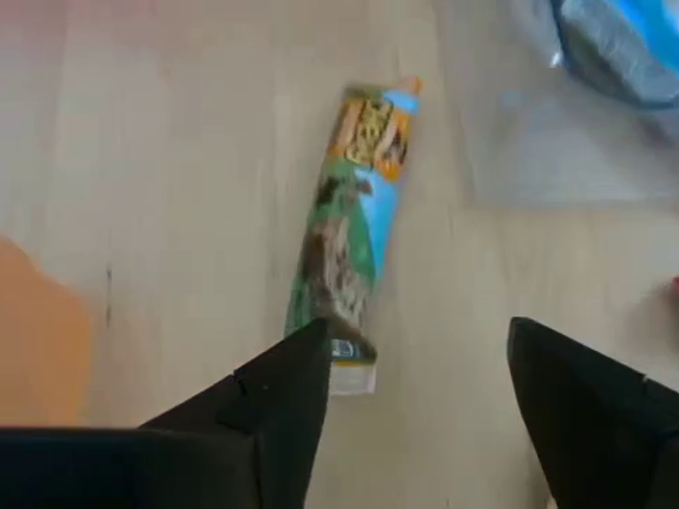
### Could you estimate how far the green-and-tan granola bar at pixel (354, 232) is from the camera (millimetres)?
171 millimetres

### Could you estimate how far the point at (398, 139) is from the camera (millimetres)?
187 millimetres

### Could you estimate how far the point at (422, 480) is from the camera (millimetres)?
167 millimetres

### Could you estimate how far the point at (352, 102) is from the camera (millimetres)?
191 millimetres

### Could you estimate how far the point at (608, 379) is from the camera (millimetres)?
69 millimetres

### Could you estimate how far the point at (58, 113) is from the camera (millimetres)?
203 millimetres

